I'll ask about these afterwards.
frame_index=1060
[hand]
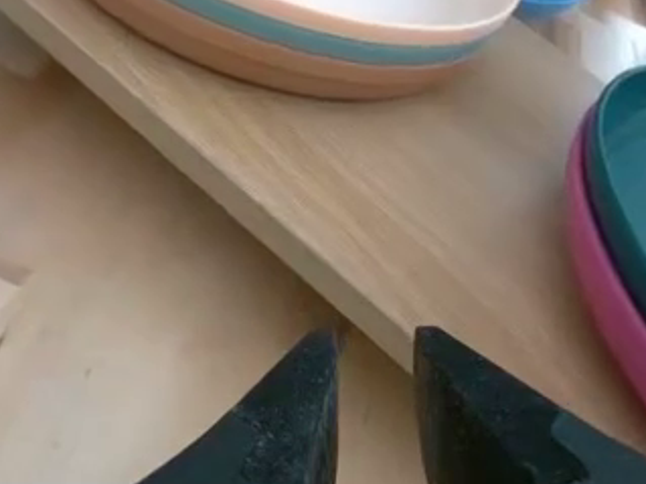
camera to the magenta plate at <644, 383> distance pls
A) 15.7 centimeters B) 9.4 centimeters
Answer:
A)
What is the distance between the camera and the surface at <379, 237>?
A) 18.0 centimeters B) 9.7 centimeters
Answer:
A)
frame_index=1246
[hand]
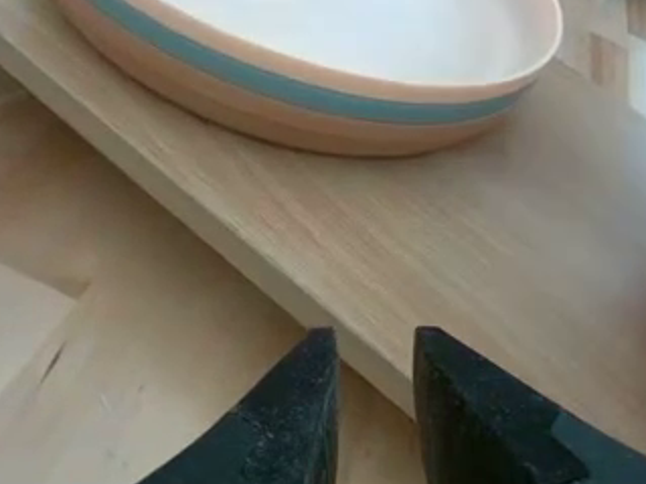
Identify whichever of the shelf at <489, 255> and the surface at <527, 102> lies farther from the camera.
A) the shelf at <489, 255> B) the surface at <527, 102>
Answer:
B)
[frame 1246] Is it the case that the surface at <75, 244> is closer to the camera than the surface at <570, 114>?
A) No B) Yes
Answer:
B)
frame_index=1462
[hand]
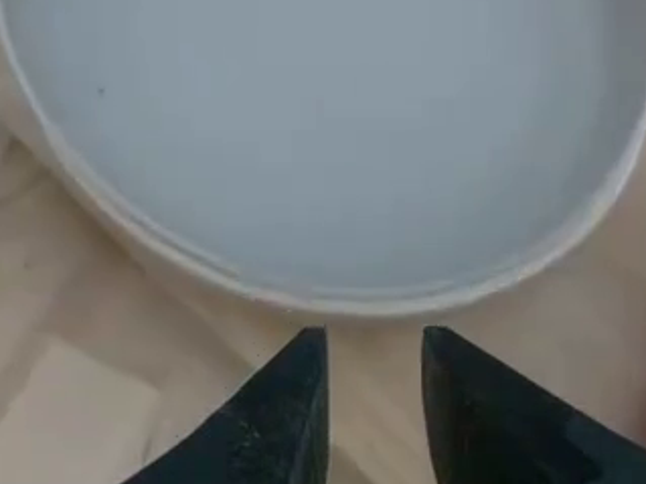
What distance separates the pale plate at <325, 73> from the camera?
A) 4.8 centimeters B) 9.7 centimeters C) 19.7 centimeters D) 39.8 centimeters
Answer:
C)
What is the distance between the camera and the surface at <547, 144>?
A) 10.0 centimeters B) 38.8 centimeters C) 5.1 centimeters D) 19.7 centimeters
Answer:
D)
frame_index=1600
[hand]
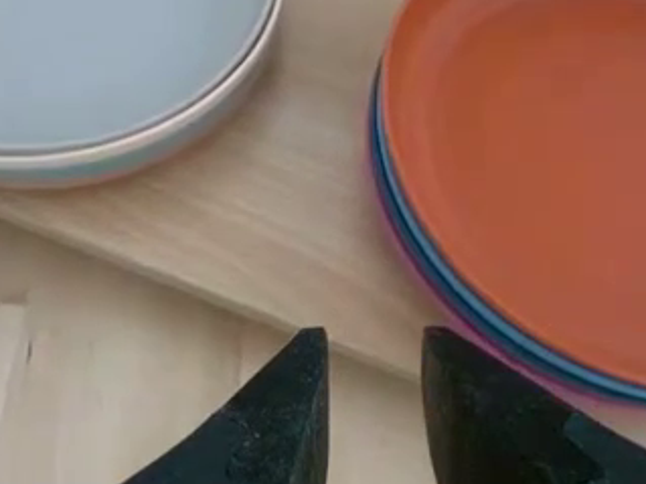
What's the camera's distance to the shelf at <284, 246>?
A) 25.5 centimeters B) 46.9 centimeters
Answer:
A)
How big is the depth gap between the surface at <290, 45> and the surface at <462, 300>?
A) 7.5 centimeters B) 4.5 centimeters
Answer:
A)
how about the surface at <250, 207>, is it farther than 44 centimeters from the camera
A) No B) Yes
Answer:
A)
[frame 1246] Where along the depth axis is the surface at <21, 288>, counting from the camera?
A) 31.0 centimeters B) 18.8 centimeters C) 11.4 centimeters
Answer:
B)
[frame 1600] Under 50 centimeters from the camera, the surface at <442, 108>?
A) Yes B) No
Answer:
A)
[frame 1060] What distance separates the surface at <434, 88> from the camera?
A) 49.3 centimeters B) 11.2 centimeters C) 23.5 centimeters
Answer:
C)
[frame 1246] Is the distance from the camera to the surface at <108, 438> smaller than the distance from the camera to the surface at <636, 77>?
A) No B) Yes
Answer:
B)
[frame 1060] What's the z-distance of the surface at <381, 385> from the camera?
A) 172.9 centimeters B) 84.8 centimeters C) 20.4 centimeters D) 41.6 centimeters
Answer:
C)
